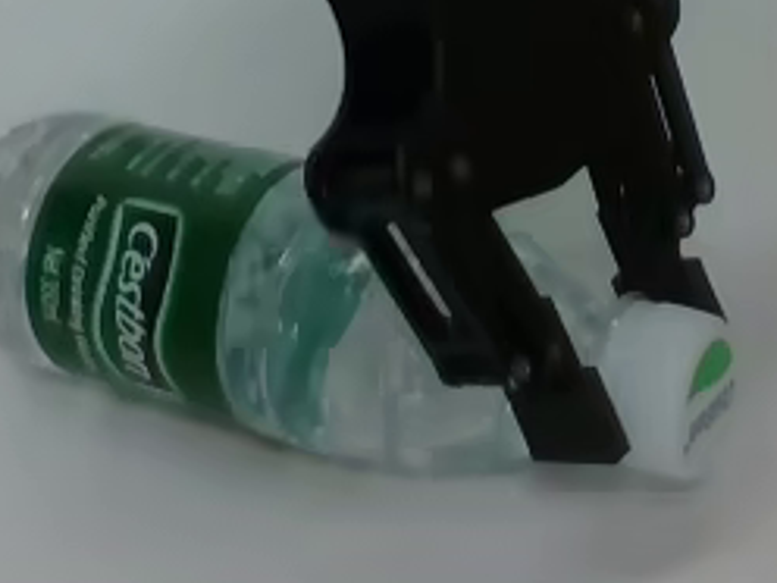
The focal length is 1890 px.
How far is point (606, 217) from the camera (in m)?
0.380
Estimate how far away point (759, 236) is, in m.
0.454
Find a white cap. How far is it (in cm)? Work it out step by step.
Location: (681, 399)
Edges: (632, 470), (686, 309)
Size in the image = √((686 - 632)² + (470 - 309)²) = 170 px
Actual size ≈ 3.3 cm
Distance from the camera = focal length × actual size / size in the image = 1890 × 3.3 / 170 = 36.7 cm
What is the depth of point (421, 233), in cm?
33.0
